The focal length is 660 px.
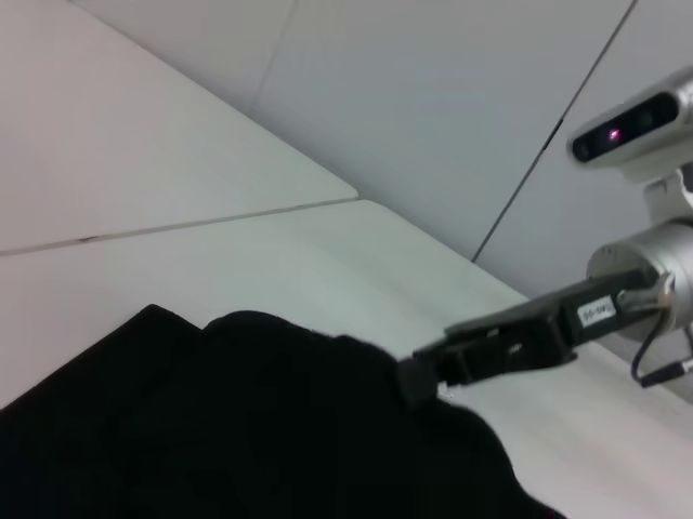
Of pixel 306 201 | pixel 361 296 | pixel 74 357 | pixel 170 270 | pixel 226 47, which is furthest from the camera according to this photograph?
pixel 226 47

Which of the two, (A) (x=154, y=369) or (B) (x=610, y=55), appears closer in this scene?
(A) (x=154, y=369)

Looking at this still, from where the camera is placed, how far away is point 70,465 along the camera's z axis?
0.282m

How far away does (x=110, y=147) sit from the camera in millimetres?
604

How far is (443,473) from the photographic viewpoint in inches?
14.57

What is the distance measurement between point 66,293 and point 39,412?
4.21 inches

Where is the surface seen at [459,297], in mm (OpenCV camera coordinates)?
(128, 37, 701)

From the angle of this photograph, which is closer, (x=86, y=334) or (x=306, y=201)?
(x=86, y=334)

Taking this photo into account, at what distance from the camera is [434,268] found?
0.744m

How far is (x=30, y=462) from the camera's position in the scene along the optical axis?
0.274m

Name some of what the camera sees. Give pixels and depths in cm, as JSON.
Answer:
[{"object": "shirt", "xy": [216, 433], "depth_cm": 32.9}]

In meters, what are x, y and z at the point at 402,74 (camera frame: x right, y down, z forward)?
(0.080, -0.241, 0.840)

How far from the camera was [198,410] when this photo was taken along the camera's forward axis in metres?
0.337

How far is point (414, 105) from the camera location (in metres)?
0.843

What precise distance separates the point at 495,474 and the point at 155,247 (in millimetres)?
284

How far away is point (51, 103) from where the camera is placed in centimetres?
62.7

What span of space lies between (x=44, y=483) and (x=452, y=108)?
26.58 inches

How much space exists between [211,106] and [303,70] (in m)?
0.133
